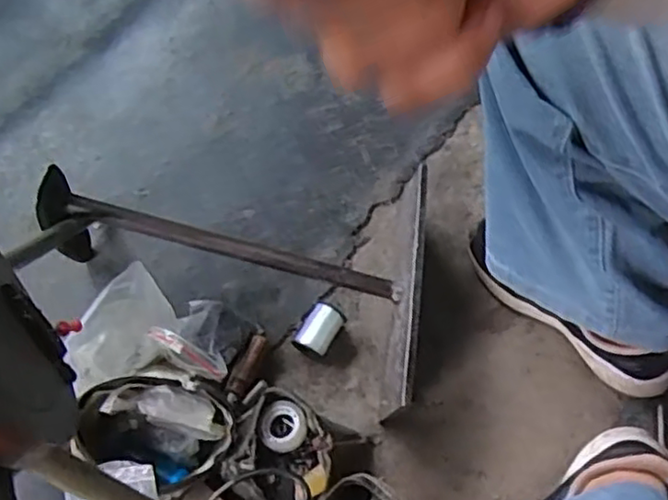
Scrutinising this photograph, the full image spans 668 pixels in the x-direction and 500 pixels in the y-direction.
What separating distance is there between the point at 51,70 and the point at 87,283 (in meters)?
0.269

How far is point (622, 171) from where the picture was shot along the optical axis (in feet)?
1.406

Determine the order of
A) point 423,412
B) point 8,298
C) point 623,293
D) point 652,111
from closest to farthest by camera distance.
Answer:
1. point 8,298
2. point 652,111
3. point 623,293
4. point 423,412

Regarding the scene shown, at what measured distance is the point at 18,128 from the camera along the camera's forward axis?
29.70 inches

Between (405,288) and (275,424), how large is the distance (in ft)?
0.588

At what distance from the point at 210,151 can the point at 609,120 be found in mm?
482

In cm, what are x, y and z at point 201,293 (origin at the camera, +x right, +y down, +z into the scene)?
(-14.0, 4.6, 71.1)

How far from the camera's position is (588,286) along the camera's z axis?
1.883 ft

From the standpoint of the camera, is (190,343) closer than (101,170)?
Yes

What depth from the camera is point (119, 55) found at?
0.806 meters

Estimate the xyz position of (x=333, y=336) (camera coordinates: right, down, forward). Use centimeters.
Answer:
(0.0, 8.9, 69.2)

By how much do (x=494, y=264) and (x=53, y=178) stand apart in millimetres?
417

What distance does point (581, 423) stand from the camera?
69.0 cm

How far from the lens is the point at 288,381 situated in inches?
27.33

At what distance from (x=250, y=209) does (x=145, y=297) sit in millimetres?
175

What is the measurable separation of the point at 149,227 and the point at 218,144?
0.610 feet

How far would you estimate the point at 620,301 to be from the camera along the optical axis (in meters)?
0.567

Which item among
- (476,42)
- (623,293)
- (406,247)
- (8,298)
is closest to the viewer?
(476,42)

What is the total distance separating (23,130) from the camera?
754 mm

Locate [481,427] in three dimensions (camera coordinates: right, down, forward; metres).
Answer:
(0.148, 0.178, 0.675)

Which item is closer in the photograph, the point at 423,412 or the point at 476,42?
the point at 476,42

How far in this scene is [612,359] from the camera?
635 millimetres

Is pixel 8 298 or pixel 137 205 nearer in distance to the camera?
pixel 8 298
